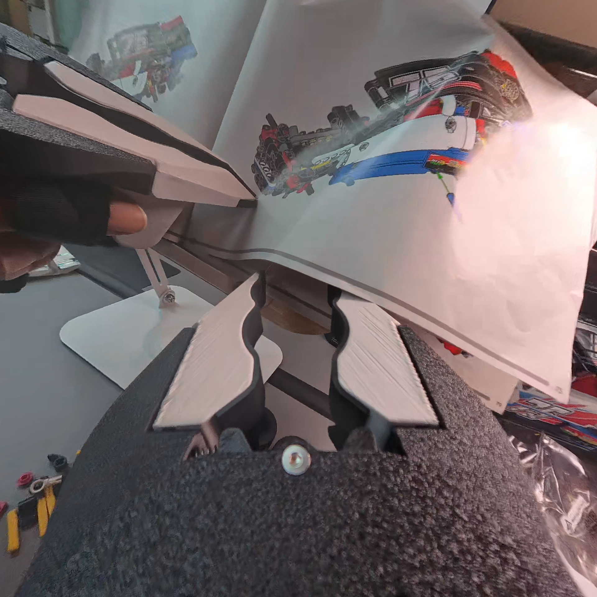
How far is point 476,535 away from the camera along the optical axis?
4.2cm

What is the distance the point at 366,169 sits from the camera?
0.438 feet

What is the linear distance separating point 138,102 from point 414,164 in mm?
147

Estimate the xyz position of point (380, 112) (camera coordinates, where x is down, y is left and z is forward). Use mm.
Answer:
(-104, -46, 140)

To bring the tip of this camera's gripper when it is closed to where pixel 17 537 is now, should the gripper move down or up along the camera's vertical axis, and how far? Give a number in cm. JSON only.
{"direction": "down", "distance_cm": 16.4}

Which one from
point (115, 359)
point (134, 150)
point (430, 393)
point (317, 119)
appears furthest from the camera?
point (115, 359)

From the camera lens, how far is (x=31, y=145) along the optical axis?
77 millimetres

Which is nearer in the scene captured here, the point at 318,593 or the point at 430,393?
the point at 318,593

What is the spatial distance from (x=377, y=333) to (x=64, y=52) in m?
6.368

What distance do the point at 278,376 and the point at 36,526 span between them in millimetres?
225

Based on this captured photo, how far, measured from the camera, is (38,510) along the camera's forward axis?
0.169 m

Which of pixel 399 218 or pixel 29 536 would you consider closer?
pixel 399 218

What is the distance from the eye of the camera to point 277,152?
15.5 cm

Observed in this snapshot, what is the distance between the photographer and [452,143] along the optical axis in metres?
0.127

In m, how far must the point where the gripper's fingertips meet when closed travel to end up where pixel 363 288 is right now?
0.051

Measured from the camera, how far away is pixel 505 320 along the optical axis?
134mm

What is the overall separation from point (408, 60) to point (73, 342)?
0.379m

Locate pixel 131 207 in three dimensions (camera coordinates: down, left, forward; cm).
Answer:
(-4.1, 7.5, 11.3)

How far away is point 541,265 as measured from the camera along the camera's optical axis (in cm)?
13.9

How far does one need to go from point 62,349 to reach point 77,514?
30.4 centimetres

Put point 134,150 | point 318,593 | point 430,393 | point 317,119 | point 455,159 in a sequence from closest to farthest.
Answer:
1. point 318,593
2. point 430,393
3. point 134,150
4. point 455,159
5. point 317,119

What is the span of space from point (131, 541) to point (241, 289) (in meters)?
0.086

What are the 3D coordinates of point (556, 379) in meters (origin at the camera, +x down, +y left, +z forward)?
(0.045, -0.144, 0.140)

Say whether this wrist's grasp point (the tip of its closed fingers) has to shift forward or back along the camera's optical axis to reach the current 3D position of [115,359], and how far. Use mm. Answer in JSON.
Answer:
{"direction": "forward", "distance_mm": 120}

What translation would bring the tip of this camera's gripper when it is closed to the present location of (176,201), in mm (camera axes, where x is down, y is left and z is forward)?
(-36, 64, -22)

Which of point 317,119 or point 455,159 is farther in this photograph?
point 317,119

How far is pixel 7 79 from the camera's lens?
0.098m
